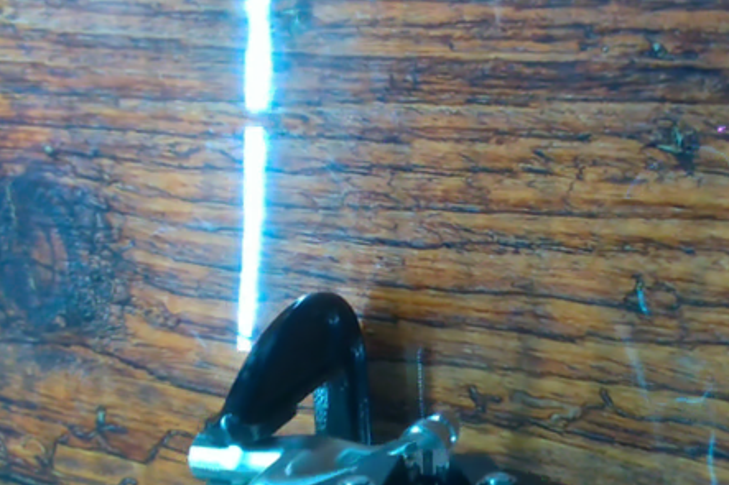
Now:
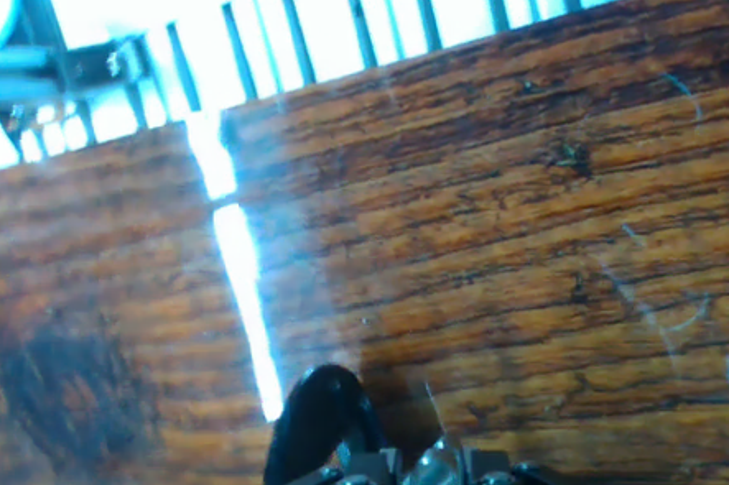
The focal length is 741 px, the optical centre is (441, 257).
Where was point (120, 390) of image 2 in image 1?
[97, 259]
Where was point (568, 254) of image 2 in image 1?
[636, 251]
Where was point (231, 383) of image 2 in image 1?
[216, 287]
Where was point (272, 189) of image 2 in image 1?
[330, 84]
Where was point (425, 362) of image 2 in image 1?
[437, 326]
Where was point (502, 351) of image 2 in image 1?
[526, 338]
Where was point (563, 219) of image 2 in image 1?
[644, 211]
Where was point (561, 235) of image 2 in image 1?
[636, 229]
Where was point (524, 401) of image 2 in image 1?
[532, 402]
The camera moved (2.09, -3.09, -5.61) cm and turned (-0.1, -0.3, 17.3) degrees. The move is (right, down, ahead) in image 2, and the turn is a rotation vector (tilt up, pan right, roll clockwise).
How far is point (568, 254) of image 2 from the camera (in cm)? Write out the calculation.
Match in image 1: (636, 251)
Lens distortion: small
With the camera's turn undone = (636, 251) rotated by (0.1, 0.3, -17.3) degrees = (629, 191)
Shift in y = 191 - 254 = -63 px
Pixels from centre = 191 - 257 = -66 px
Depth = (focal length * move down - pixels from centre * move ahead) / shift = (741 * (-3.09) - (-66) * (-5.61)) / (-63) = (-2289.69 - 370.26) / (-63) = -2659.95 / (-63) = 42.2 cm
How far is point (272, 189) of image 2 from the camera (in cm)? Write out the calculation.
Match in image 1: (330, 84)
Lens distortion: small
With the camera's turn undone = (330, 84) rotated by (0.1, 0.3, -17.3) degrees = (287, 123)
Shift in y = 123 - 189 = -66 px
Pixels from centre = 123 - 257 = -134 px
Depth = (focal length * move down - pixels from centre * move ahead) / shift = (741 * (-3.09) - (-134) * (-5.61)) / (-66) = (-2289.69 - 751.74) / (-66) = -3041.43 / (-66) = 46.1 cm
